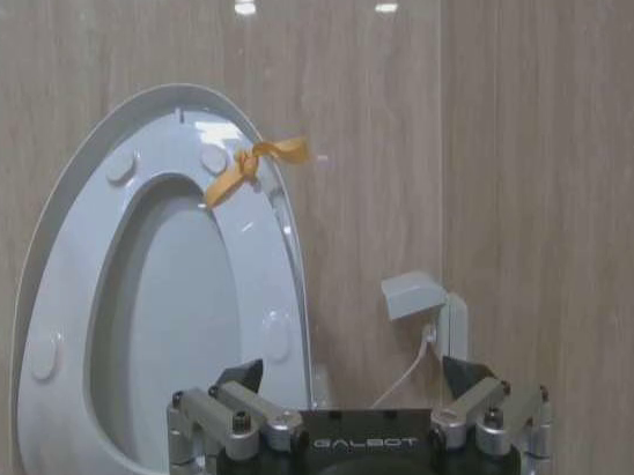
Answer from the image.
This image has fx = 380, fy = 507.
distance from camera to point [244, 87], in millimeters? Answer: Maybe 752 mm.
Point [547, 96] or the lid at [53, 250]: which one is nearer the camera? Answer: Should be point [547, 96].
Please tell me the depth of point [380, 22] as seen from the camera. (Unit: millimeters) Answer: Approximately 738 mm.
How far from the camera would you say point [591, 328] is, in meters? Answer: It's about 0.324 m away.
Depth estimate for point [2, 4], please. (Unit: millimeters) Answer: Looks like 744 mm.
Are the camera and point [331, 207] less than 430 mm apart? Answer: No
